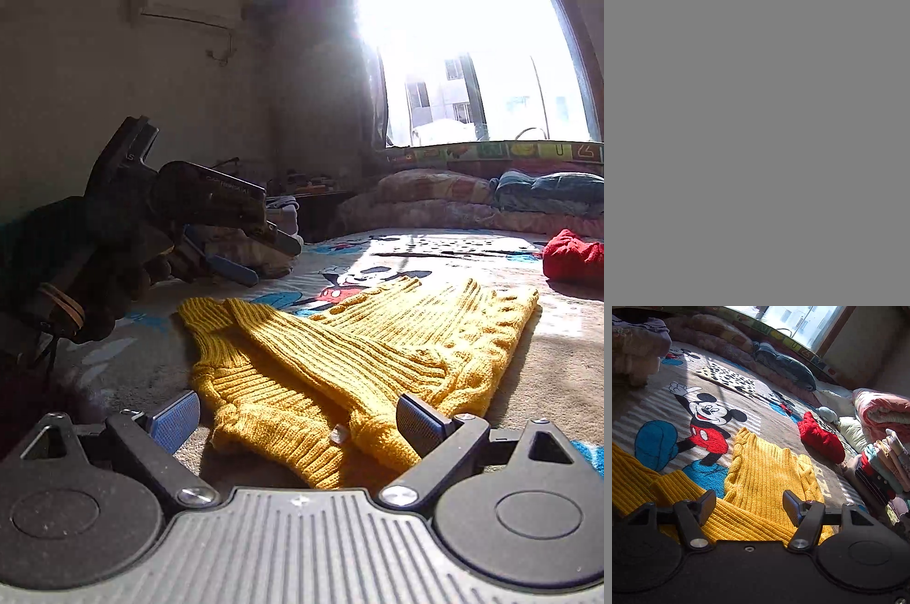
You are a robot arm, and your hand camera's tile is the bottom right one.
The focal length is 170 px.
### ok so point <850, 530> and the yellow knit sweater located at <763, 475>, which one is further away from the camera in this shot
the yellow knit sweater located at <763, 475>

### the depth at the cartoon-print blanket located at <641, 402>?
0.293m

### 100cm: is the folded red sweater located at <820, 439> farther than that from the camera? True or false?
false

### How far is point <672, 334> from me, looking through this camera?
0.913m

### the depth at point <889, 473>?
0.482m

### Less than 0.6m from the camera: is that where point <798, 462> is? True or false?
true

